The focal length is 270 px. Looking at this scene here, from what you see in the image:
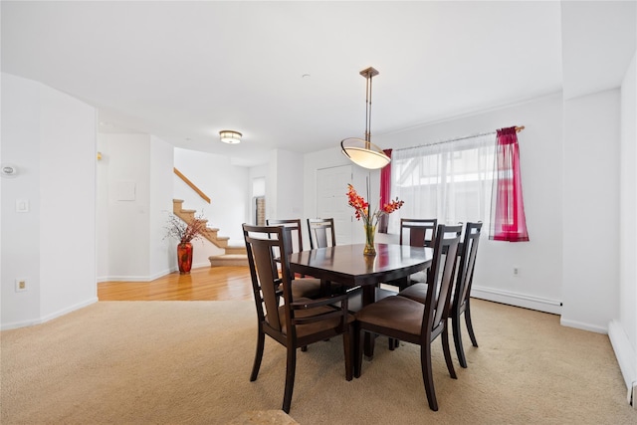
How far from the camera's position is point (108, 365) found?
1.97m

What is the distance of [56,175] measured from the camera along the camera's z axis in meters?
2.93

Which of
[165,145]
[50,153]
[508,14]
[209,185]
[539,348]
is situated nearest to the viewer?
[508,14]

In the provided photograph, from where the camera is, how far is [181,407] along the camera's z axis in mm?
1537

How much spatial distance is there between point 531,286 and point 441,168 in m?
1.81

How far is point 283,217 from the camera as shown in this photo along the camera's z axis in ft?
18.8

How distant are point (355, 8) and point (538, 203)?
2.99 m

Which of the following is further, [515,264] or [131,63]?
[515,264]

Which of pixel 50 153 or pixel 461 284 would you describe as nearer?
pixel 461 284

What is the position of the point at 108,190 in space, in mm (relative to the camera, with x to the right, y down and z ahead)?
(-3457, -361, 4449)

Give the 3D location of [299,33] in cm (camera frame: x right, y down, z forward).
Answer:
(-14, -133, 200)

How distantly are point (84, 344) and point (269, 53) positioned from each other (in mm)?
2924

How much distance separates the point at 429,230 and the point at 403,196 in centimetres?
97

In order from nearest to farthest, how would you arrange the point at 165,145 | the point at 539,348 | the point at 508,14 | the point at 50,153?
1. the point at 508,14
2. the point at 539,348
3. the point at 50,153
4. the point at 165,145

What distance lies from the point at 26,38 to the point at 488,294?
526cm

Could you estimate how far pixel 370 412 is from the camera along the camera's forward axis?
1480mm

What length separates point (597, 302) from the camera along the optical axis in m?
2.54

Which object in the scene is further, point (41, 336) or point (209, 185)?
point (209, 185)

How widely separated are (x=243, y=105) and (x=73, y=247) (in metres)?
2.60

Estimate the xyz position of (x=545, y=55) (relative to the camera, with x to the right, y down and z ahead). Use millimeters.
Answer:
(1936, -1338, 2295)

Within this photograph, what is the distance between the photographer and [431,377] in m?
1.52

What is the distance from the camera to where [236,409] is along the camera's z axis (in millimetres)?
1509

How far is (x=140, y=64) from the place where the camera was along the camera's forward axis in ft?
7.93
